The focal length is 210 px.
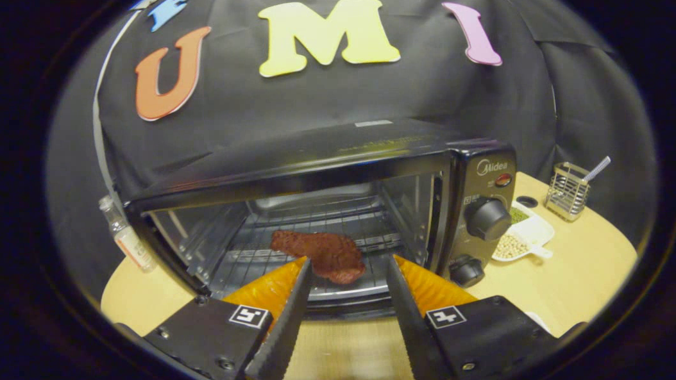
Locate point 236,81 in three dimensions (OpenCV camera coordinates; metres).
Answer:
(-0.268, -0.309, 0.408)

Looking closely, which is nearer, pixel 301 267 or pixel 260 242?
pixel 301 267

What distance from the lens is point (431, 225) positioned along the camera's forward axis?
137 millimetres

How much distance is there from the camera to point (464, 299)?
74 mm

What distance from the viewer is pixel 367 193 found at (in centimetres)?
36.0

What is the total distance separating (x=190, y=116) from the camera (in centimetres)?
42.0

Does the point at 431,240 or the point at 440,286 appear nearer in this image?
the point at 440,286

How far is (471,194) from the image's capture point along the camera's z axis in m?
0.11

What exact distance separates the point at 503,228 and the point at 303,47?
567 mm

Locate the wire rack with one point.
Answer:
(264, 255)

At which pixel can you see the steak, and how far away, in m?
[322,254], 0.209 m

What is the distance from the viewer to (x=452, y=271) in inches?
5.66

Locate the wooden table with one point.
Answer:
(578, 279)

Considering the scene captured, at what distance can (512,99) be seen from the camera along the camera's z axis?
42.9 centimetres

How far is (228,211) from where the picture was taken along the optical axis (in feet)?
0.95

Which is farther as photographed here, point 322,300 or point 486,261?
point 322,300

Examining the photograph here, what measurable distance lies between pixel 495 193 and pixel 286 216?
305 millimetres

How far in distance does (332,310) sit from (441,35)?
0.73m

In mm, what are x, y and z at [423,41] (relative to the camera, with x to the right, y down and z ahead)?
(226, -466, 380)

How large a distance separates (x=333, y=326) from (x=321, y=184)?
0.612 feet
